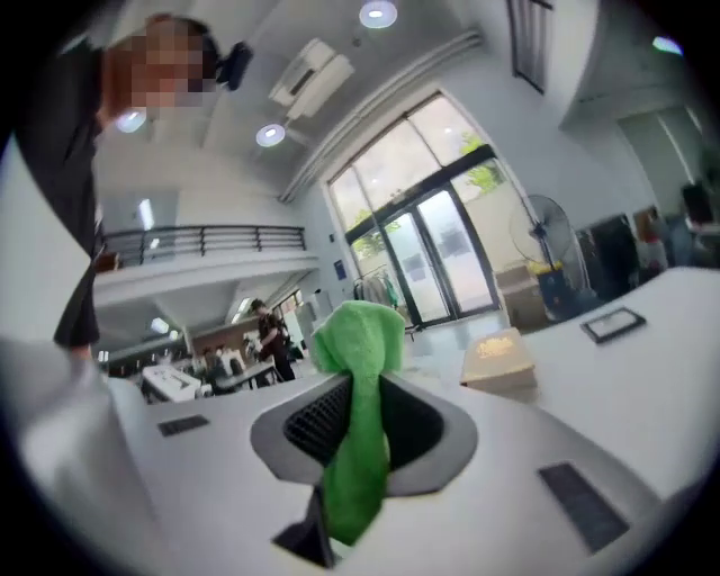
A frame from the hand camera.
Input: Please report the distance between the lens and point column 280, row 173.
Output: The depth is 171.5 in.
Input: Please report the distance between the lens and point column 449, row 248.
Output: The depth is 108.8 in.
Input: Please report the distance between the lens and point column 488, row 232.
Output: The depth is 91.8 in.
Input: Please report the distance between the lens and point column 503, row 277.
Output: The depth is 77.0 in.
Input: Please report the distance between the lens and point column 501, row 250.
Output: The depth is 88.8 in.
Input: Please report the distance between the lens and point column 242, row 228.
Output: The depth is 131.8 in.
